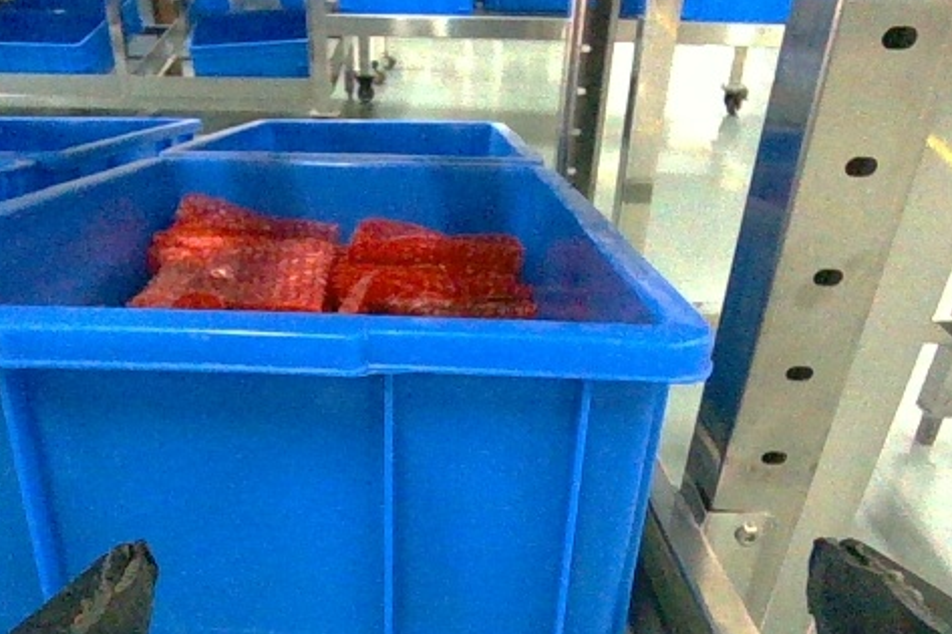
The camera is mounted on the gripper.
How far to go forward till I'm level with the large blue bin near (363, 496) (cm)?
Roughly 15.9cm.
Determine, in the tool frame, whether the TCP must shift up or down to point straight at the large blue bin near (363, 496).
Down.
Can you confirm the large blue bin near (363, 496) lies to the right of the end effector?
No
